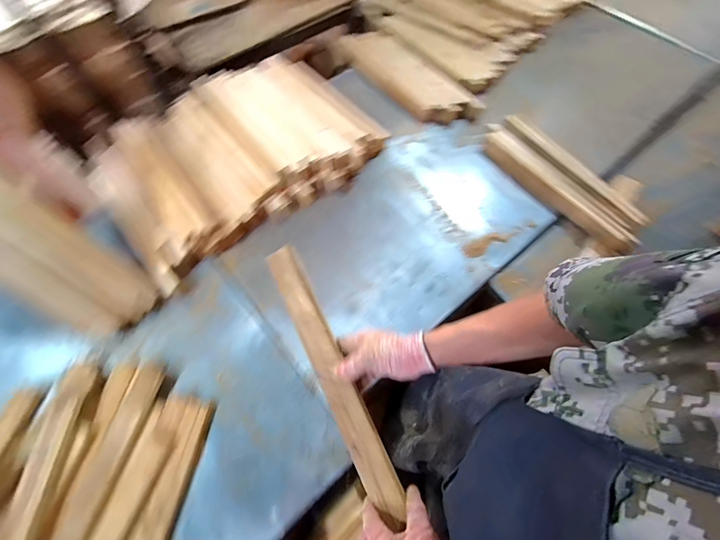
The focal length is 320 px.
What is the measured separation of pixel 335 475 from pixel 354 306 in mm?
366

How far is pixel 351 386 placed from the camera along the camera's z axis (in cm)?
49.6

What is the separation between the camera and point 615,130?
1037mm

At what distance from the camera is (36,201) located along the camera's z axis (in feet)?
2.146

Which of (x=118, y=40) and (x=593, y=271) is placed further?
(x=118, y=40)

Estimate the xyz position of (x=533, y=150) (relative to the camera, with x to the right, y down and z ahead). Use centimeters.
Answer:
(52.5, -36.1, 95.7)

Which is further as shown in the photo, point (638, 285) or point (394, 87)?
point (394, 87)

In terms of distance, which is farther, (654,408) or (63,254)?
(63,254)

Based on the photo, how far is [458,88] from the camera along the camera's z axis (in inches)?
41.26

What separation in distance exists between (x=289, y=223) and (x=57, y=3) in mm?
1136

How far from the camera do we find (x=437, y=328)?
46.1 cm

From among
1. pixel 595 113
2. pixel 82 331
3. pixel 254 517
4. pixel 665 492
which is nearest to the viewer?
pixel 665 492

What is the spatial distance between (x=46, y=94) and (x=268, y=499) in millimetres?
1468

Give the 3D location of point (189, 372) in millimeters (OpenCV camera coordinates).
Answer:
(-395, 239, 736)

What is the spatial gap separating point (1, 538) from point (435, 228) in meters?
1.087

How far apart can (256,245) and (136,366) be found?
1.317 ft

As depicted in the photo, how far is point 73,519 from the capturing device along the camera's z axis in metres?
0.591

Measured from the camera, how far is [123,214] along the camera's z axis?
83.0cm

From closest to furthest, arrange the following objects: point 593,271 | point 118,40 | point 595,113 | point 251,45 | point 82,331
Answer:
point 593,271, point 82,331, point 595,113, point 118,40, point 251,45

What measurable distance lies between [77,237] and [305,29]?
4.441ft

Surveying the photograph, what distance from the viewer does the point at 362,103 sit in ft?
3.602

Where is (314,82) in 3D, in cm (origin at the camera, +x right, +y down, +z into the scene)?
(-14.9, -61.2, 103.6)

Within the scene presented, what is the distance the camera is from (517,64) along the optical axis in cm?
109.3
